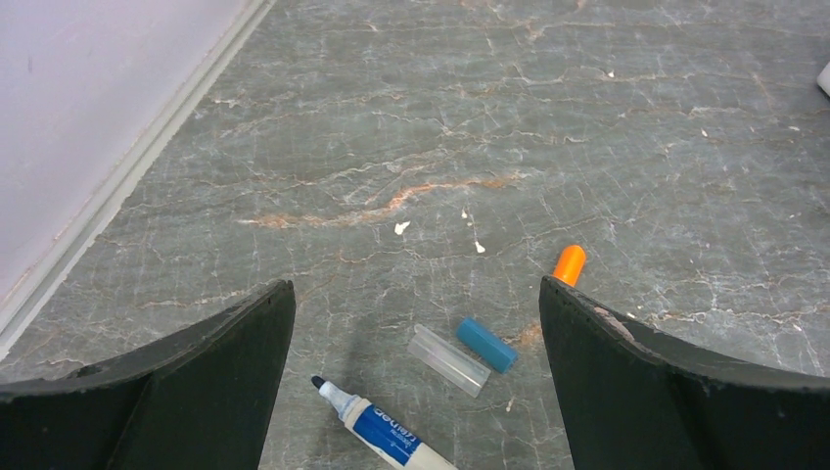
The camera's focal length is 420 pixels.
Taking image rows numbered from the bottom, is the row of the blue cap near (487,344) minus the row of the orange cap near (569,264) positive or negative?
negative
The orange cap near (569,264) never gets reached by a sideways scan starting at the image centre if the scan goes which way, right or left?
left
